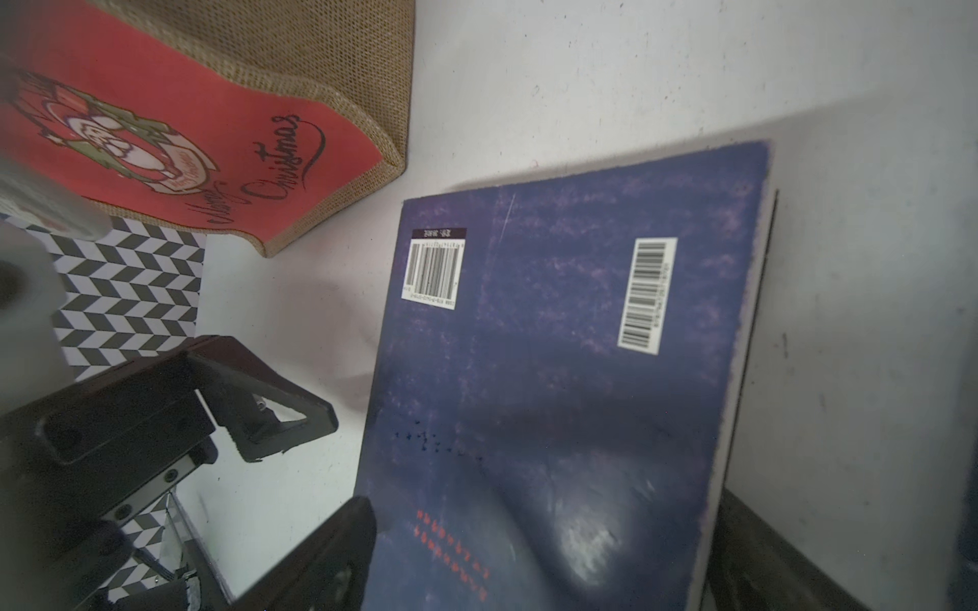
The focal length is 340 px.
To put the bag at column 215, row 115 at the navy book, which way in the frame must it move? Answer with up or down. Down.
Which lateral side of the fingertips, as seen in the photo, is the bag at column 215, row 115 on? Left.
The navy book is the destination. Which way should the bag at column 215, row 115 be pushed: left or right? Right.
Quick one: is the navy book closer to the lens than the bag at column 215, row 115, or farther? Closer.
